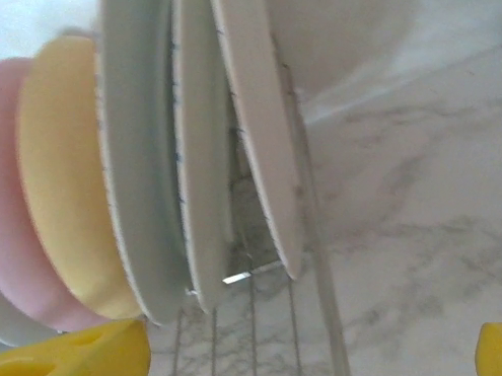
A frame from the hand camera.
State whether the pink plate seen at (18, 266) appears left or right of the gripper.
Left.

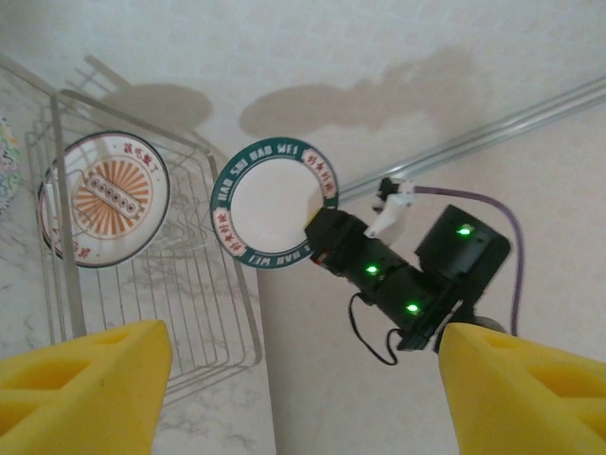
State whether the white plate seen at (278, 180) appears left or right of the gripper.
Left.

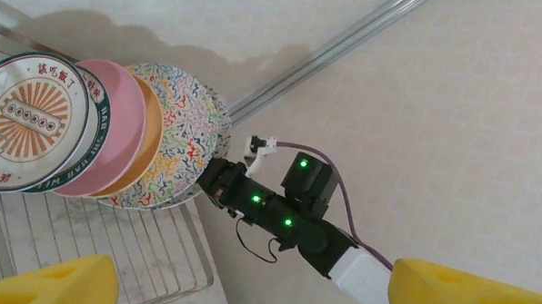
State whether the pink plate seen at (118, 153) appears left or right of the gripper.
Left.

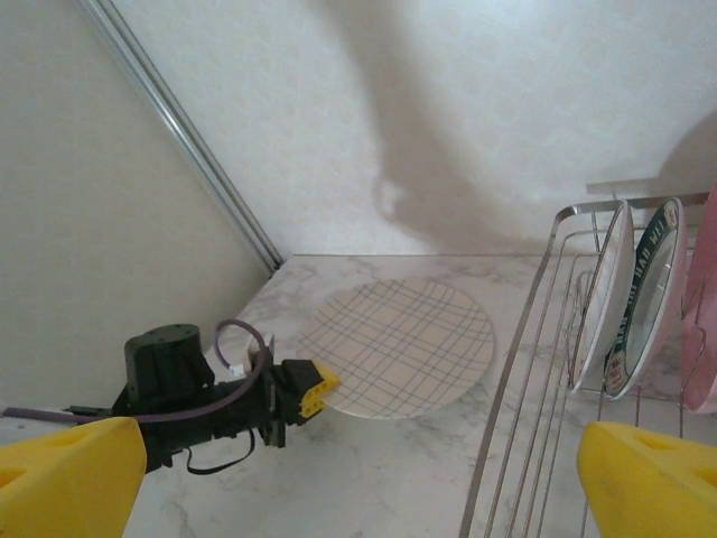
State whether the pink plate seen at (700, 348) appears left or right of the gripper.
Right.

